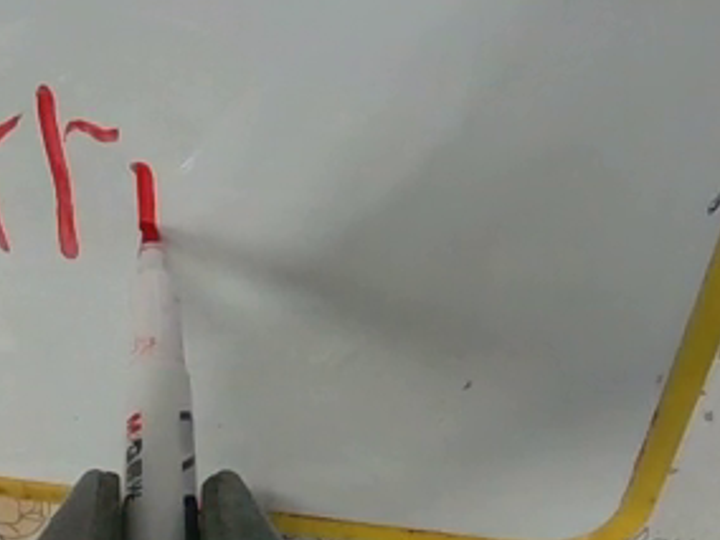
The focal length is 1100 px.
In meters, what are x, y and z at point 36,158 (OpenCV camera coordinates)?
(-0.053, -0.018, 0.176)

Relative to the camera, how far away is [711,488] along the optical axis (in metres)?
0.255

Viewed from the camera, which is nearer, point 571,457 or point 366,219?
point 366,219

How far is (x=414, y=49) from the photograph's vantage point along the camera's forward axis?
6.38 inches

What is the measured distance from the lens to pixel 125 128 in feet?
0.565

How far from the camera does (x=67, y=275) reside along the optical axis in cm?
19.1

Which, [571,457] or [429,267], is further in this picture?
[571,457]

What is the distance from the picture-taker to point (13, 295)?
0.194 m

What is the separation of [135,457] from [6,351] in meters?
0.073

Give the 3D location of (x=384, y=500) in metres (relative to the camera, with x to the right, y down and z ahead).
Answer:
(0.004, 0.046, 0.220)

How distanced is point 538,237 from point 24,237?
8.6 cm

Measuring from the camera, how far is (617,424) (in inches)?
7.98

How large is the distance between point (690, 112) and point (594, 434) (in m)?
0.065

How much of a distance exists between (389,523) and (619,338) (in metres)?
0.064

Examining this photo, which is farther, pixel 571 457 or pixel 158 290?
pixel 571 457

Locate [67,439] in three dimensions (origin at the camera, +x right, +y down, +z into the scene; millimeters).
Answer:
(-60, 35, 217)

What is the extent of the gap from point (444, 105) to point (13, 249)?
0.257 ft

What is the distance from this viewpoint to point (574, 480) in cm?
21.3

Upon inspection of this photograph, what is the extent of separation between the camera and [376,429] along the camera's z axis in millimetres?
209

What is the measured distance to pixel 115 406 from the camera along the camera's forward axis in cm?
21.0
